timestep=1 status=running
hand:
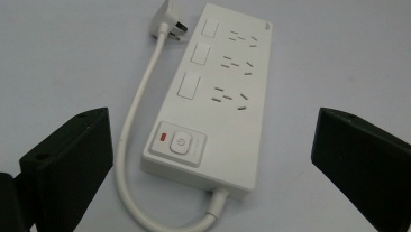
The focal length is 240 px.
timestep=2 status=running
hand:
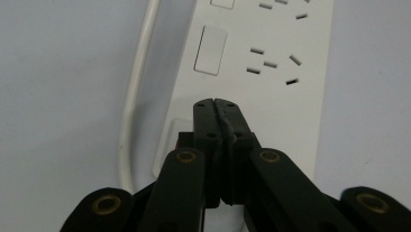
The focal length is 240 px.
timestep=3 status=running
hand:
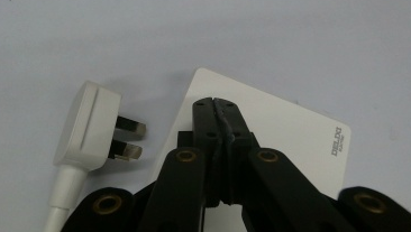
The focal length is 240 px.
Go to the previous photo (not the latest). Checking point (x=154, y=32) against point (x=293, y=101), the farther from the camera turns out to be point (x=154, y=32).
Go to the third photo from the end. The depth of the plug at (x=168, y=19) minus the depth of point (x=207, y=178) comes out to 7.8 cm.
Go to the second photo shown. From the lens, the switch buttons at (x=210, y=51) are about 14.1 cm away.
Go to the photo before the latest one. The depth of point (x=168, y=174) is 6.6 cm.
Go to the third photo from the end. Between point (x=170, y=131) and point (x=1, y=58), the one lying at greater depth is point (x=1, y=58).
